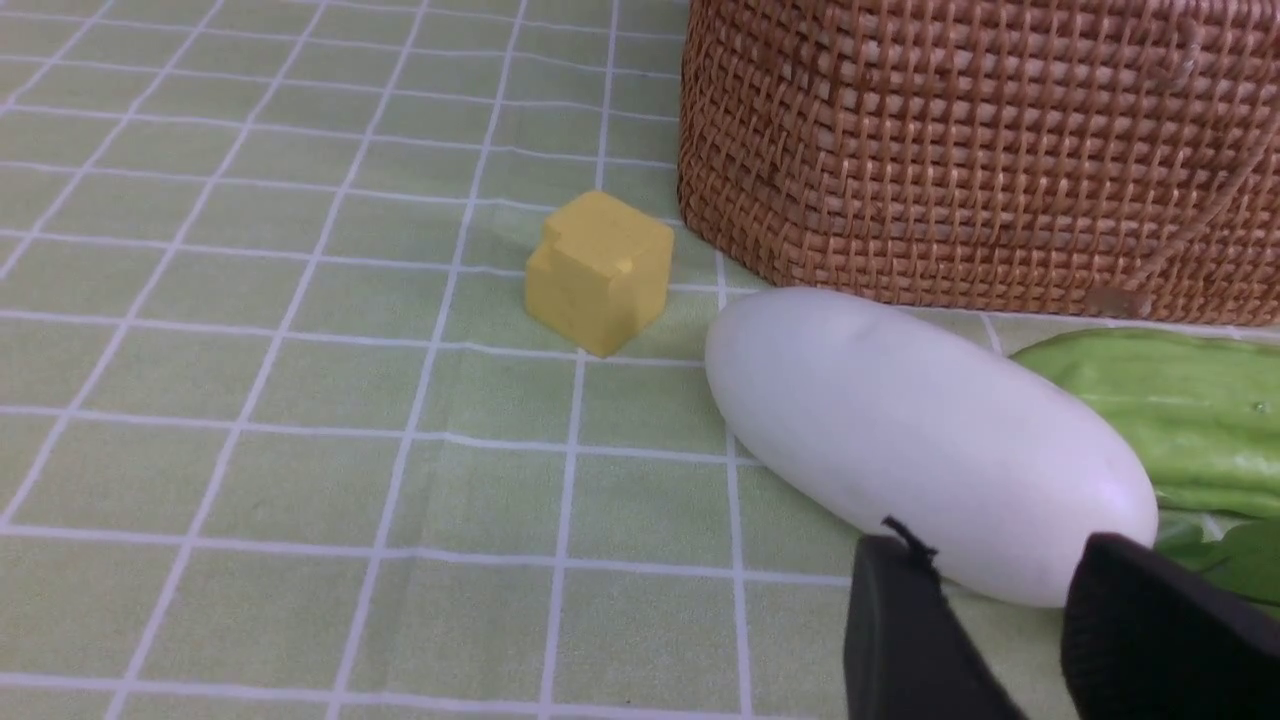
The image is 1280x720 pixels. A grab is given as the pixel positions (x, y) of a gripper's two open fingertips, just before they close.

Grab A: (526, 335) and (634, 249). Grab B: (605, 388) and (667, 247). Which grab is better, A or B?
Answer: A

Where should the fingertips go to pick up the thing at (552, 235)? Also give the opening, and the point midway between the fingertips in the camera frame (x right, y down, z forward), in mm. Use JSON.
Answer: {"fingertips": [[530, 243], [696, 339]], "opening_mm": 71, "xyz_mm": [-12, -27, 299]}

